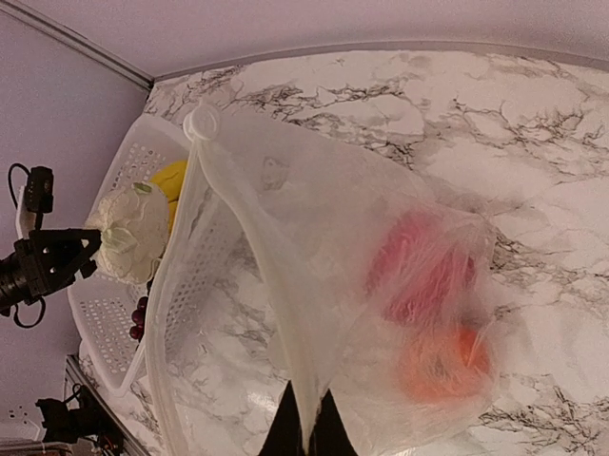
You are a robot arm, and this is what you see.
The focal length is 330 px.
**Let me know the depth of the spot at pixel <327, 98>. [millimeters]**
~402mm

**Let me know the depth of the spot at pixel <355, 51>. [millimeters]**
~395mm

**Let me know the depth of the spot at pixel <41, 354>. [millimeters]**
~600mm

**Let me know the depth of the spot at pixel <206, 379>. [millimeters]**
~409mm

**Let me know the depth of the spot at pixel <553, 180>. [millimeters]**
~247mm

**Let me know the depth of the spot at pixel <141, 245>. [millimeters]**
~315mm

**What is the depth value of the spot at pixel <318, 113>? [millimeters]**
~404mm

